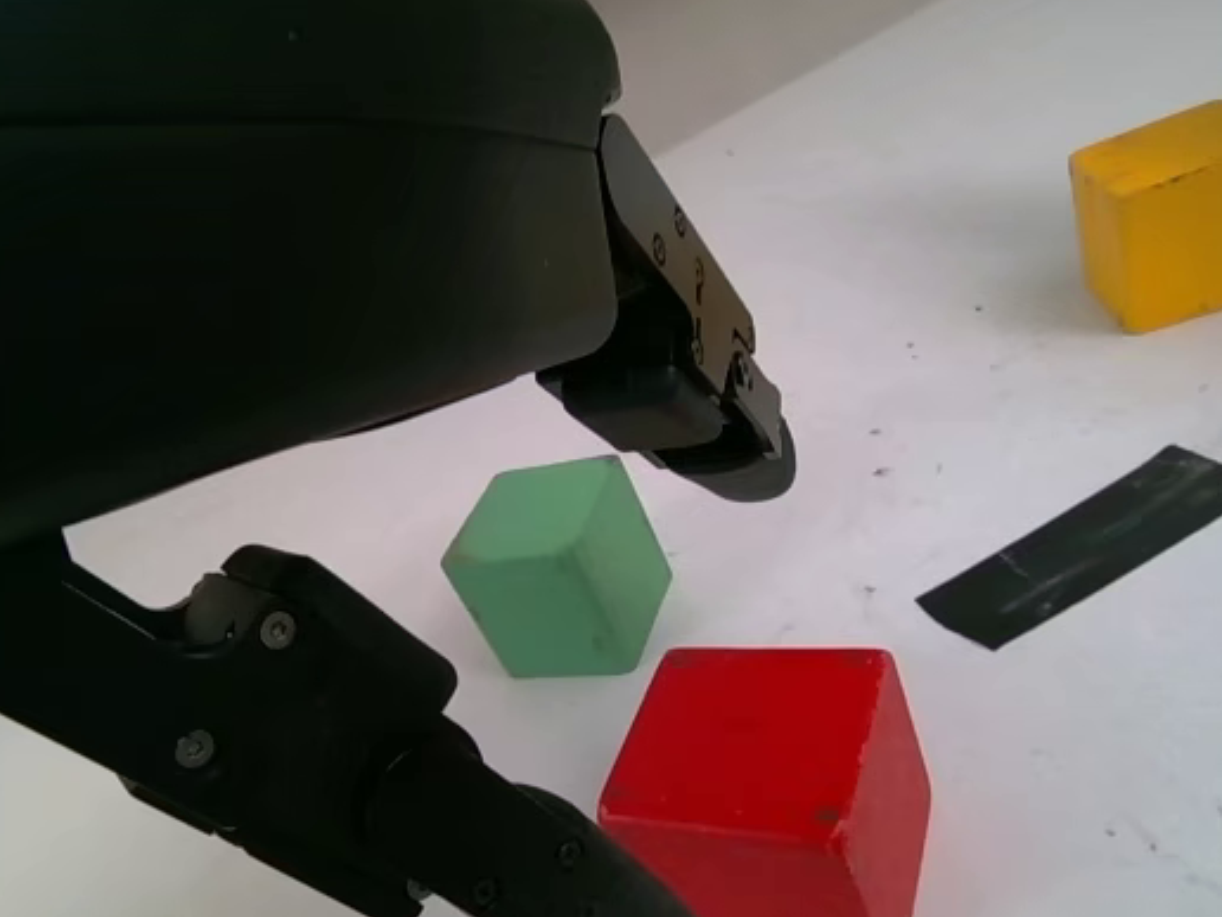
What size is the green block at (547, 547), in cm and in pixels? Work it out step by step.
Actual size ≈ 6.9 cm
Edge pixels: (513, 471), (604, 674)
Size in the image = √((604 - 513)² + (674 - 471)²) = 222 px
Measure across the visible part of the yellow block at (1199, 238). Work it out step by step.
Actual size ≈ 6.1 cm
Edge pixels: (1163, 119), (1221, 307)
Size in the image = √((1221 - 1163)² + (307 - 119)²) = 197 px
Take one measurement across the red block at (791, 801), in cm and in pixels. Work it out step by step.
Actual size ≈ 6.3 cm
Edge pixels: (615, 771), (925, 825)
Size in the image = √((925 - 615)² + (825 - 771)²) = 315 px
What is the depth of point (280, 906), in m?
0.26
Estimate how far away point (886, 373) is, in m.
0.33
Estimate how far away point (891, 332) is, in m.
0.34
